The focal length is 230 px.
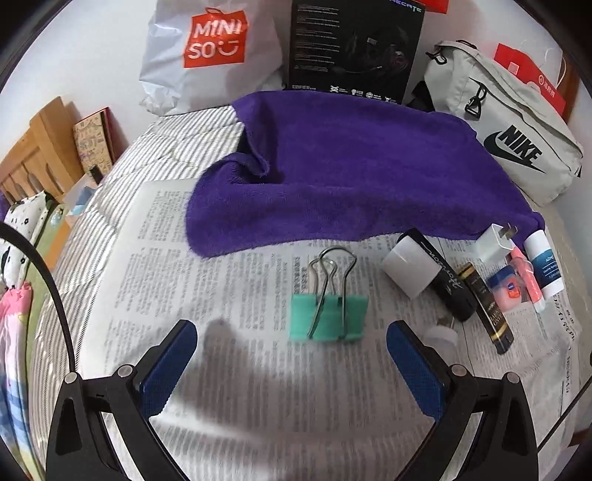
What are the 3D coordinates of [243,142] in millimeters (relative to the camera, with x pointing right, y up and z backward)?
(-41, 96, -170)

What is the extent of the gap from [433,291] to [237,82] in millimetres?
352

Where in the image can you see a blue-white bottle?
(544, 262)

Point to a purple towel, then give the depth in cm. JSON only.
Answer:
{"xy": [352, 166], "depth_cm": 19.9}

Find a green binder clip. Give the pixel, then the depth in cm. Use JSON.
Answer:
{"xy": [329, 318], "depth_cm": 11.5}

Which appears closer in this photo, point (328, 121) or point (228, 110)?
point (328, 121)

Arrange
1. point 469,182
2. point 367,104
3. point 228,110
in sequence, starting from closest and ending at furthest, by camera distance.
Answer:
point 469,182
point 367,104
point 228,110

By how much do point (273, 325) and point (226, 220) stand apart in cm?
7.0

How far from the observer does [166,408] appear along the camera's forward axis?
9.2 cm

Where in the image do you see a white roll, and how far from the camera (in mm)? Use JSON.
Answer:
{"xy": [409, 266], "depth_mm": 123}

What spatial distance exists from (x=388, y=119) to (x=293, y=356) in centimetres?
31.2

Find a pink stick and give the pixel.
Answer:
(529, 278)

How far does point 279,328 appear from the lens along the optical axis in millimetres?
124

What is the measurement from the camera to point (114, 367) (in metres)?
0.10

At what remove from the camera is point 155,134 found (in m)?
0.26

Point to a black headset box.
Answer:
(355, 48)

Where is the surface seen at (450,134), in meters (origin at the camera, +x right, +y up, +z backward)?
(0.245, 0.191, -0.250)

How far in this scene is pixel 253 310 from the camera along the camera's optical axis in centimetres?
13.0

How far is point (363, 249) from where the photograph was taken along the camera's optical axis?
156mm

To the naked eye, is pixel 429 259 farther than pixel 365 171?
No

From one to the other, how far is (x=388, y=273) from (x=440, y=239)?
75mm

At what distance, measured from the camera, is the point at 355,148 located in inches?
8.59

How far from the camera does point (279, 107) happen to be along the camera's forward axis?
0.24 m
